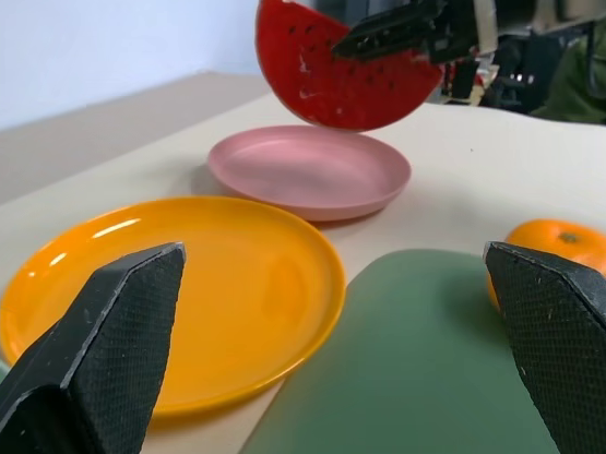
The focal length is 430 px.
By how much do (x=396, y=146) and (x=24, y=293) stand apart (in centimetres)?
41.5

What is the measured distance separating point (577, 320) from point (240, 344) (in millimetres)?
190

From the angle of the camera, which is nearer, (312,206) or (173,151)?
(312,206)

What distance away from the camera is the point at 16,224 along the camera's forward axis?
0.336m

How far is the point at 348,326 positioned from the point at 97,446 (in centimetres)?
20.0

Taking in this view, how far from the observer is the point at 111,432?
6.5 cm

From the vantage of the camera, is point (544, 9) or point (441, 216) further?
point (441, 216)

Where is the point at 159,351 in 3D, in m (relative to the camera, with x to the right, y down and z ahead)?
(-0.028, 0.025, 0.085)

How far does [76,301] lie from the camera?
69mm

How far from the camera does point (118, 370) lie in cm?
6.7

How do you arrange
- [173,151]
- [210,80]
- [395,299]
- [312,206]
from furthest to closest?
[210,80]
[173,151]
[312,206]
[395,299]

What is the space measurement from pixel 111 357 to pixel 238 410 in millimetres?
155

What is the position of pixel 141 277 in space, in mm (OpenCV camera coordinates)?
(-29, 9, 78)

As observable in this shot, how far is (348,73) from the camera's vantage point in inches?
12.57

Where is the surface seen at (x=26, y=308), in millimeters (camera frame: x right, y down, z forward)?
(-156, 46, 238)

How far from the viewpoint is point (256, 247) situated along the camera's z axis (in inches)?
12.36

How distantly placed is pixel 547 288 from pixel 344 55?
26.4 centimetres

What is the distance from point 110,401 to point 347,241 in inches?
10.96

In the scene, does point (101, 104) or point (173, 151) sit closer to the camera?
point (173, 151)

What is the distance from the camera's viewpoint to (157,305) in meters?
0.084

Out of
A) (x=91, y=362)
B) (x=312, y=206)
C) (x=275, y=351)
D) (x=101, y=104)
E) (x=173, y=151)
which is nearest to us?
(x=91, y=362)

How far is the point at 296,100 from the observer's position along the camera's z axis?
1.084 ft

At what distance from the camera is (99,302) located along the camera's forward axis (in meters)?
0.068
